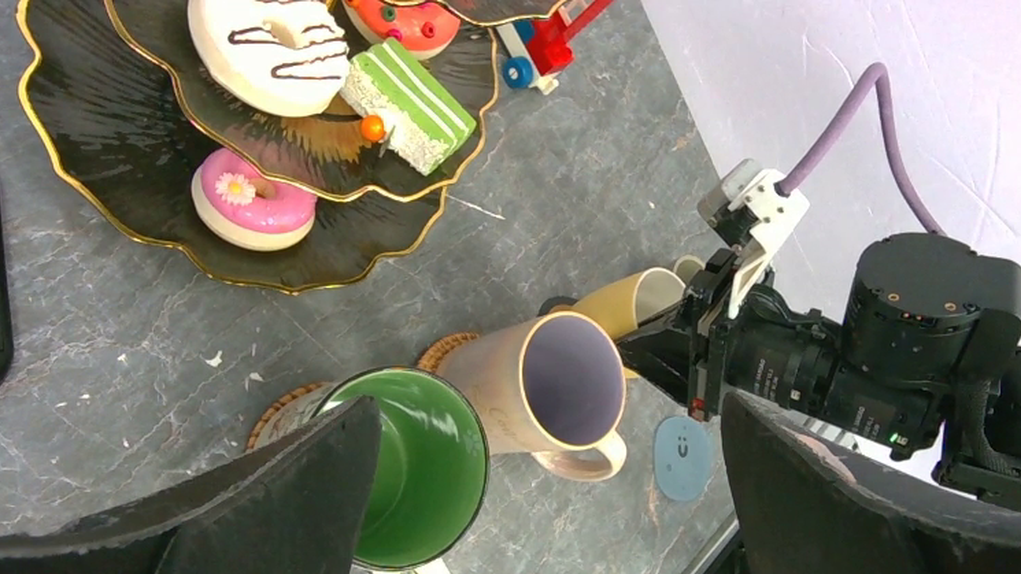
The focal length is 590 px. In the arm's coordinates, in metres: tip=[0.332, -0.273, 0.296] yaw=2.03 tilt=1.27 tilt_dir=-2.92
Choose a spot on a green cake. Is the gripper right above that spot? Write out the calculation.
Green cake: at (394, 89)
Going straight down, the gripper lands at: (281, 473)
Offset right in the picture ≈ -0.002 m
Offset up in the picture ≈ 0.182 m
Picture right, in the arm's axes = (cos(yaw), sin(yaw)) = (cos(2.03), sin(2.03)) = (-0.443, 0.896)
Picture up, in the arm's axes = (-sin(yaw), cos(yaw)) = (-0.896, -0.443)
Move = offset right × picture right + offset up × picture up = -0.002 × (-0.443, 0.896) + 0.182 × (-0.896, -0.443) = (-0.162, -0.082) m
Target = tip + move = (0.332, -0.273) + (-0.162, -0.082) = (0.170, -0.355) m
Distance to move = √((-0.162)² + (-0.082)²) = 0.182 m
Lined up (within 0.02 m)? 0.182 ≥ 0.02, so no
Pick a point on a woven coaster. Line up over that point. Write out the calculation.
Woven coaster: at (435, 355)
Going straight down, the gripper lands at: (281, 473)
Offset right in the picture ≈ 0.096 m
Offset up in the picture ≈ 0.089 m
Picture right, in the arm's axes = (cos(yaw), sin(yaw)) = (cos(2.03), sin(2.03)) = (-0.443, 0.896)
Picture up, in the arm's axes = (-sin(yaw), cos(yaw)) = (-0.896, -0.443)
Move = offset right × picture right + offset up × picture up = 0.096 × (-0.443, 0.896) + 0.089 × (-0.896, -0.443) = (-0.122, 0.047) m
Target = tip + move = (0.332, -0.273) + (-0.122, 0.047) = (0.210, -0.226) m
Distance to move = √((-0.122)² + 0.047²) = 0.131 m
Already lined up (within 0.02 m)? 0.131 ≥ 0.02, so no
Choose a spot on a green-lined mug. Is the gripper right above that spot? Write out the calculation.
Green-lined mug: at (431, 480)
Going straight down, the gripper lands at: (281, 473)
Offset right in the picture ≈ 0.065 m
Offset up in the picture ≈ -0.006 m
Picture right, in the arm's axes = (cos(yaw), sin(yaw)) = (cos(2.03), sin(2.03)) = (-0.443, 0.896)
Picture up, in the arm's axes = (-sin(yaw), cos(yaw)) = (-0.896, -0.443)
Move = offset right × picture right + offset up × picture up = 0.065 × (-0.443, 0.896) + (-0.006) × (-0.896, -0.443) = (-0.023, 0.061) m
Target = tip + move = (0.332, -0.273) + (-0.023, 0.061) = (0.309, -0.212) m
Distance to move = √((-0.023)² + 0.061²) = 0.065 m
Lined up (within 0.02 m)? 0.065 ≥ 0.02, so no
